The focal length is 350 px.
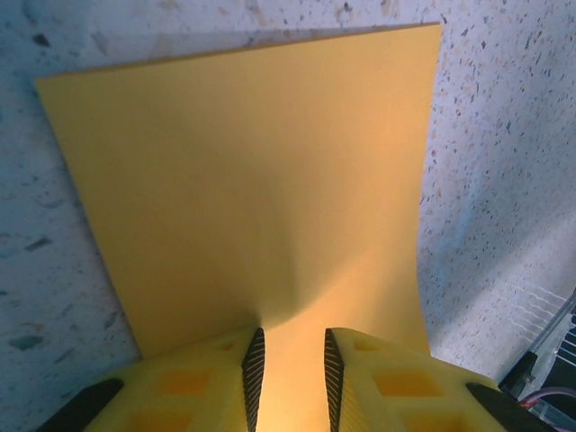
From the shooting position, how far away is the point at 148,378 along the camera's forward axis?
64 mm

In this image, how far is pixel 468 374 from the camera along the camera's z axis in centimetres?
6.5

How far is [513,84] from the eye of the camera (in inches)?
5.34

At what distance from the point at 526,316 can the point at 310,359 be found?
1.021 feet

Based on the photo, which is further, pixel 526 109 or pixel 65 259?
pixel 526 109

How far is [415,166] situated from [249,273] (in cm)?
6.4

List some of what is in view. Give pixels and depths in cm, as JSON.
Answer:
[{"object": "sheet", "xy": [253, 180], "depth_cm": 7.4}]

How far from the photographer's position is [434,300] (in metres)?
0.164

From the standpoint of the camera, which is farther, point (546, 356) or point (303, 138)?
point (546, 356)

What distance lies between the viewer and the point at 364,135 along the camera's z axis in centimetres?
9.1

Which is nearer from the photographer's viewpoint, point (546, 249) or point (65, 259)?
point (65, 259)

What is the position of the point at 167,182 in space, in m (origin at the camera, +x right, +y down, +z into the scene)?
(-0.022, -0.006, 0.063)

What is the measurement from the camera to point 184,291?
0.240ft

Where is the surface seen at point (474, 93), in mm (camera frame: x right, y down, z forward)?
(64, -42, 119)

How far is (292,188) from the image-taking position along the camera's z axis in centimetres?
8.2

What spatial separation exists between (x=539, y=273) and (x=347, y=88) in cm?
30.5

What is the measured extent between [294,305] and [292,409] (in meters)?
0.043

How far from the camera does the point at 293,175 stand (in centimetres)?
8.1
